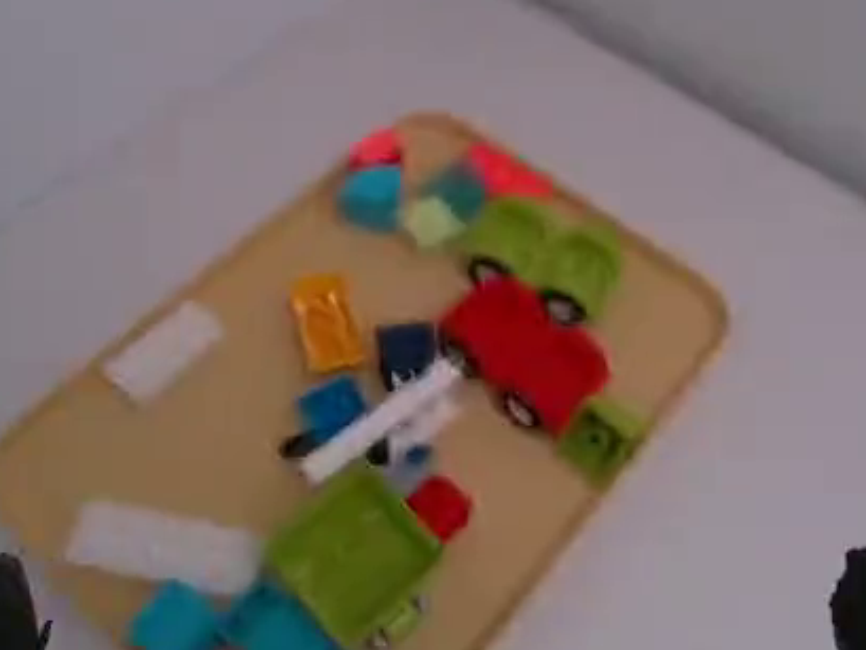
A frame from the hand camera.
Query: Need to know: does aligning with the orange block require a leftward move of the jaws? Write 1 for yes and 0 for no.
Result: 1
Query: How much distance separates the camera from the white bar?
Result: roughly 42.2 centimeters
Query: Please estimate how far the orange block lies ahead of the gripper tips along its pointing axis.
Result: roughly 35.0 centimeters
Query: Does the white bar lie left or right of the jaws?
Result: left
